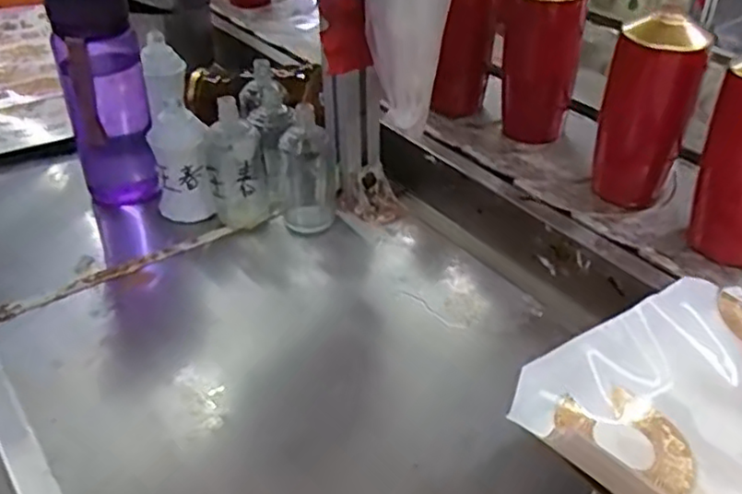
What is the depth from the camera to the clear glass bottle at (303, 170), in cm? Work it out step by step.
Edge pixels: (307, 104), (306, 235)
True size across the line of sight ≈ 12.7 cm
Size in the image = √((307 − 306)² + (235 − 104)²) = 131 px
Focal length ≈ 660 px
Distance from the camera = focal length × true size ÷ size in the image = 660 × 12.7 ÷ 131 = 64.0 cm
